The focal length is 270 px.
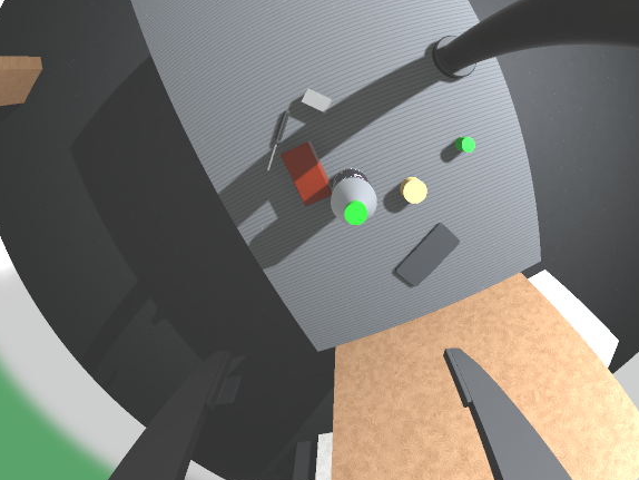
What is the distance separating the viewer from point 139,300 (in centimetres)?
190.6

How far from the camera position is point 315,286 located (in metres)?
0.621

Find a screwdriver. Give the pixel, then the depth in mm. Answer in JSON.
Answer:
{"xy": [279, 133], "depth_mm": 484}

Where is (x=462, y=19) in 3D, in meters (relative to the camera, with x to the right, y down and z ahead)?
(0.281, -0.451, 0.365)

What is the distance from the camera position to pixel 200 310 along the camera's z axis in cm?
186.8

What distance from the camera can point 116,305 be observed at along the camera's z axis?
6.484 feet

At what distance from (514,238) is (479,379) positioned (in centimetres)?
59.9

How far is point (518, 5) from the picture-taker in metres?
0.139

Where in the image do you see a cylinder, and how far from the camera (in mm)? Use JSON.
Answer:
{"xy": [413, 189], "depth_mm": 487}

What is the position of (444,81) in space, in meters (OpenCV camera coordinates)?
(0.240, -0.311, 0.427)

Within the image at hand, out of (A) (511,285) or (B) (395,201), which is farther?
(A) (511,285)

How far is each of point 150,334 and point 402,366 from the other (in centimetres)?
232.1

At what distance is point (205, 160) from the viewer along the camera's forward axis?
0.525m

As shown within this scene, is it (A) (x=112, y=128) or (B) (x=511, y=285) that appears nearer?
(B) (x=511, y=285)

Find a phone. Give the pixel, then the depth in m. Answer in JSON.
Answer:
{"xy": [428, 254], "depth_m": 0.560}

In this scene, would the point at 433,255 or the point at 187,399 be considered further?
the point at 433,255

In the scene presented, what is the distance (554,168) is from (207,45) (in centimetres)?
195.3

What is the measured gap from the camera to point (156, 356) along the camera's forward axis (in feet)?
7.168

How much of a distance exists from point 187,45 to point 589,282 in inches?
118.82

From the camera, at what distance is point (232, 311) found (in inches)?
72.47

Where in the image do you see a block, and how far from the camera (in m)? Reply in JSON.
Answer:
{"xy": [307, 173], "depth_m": 0.474}

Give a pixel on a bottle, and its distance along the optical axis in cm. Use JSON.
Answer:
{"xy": [352, 194], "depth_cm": 36.6}
